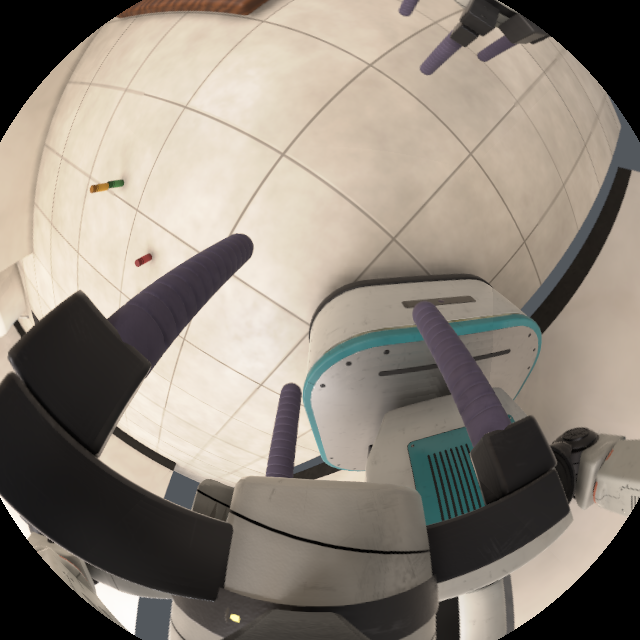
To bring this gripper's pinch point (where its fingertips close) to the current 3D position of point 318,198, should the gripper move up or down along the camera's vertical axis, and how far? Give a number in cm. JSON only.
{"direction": "up", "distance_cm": 25.3}

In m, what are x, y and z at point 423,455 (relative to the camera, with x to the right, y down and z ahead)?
(0.136, 0.178, 0.230)

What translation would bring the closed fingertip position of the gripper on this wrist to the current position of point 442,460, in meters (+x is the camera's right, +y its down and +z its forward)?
(0.157, 0.179, 0.072)

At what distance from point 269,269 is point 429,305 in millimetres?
434

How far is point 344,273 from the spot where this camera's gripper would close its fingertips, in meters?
0.38

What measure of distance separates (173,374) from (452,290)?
937 mm

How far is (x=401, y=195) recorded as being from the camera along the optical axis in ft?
1.30

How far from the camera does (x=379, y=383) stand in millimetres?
318

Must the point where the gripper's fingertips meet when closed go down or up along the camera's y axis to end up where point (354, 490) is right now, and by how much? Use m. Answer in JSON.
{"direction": "down", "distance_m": 0.031}

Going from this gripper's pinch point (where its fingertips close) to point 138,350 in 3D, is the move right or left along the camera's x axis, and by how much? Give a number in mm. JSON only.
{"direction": "left", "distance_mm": 38}

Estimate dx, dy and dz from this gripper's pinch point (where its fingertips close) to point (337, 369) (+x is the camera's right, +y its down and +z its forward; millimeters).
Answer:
(25, 68, 163)

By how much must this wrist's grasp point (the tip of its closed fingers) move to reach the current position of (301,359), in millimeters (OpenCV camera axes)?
(-54, 115, 498)

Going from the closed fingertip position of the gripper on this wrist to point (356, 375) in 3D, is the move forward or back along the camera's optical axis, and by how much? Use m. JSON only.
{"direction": "forward", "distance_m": 0.168}

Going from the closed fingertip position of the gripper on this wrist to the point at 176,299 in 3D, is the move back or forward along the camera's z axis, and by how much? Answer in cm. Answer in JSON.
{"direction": "back", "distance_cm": 9.2}

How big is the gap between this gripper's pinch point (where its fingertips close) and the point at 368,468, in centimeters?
24.2

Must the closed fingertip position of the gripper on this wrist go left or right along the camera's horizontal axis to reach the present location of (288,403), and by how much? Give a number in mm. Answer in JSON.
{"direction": "left", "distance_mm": 23}

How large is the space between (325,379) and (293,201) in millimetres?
355

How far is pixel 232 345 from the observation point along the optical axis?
0.62 m

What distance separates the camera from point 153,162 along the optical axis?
0.34 meters

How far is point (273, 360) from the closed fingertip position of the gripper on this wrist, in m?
0.54
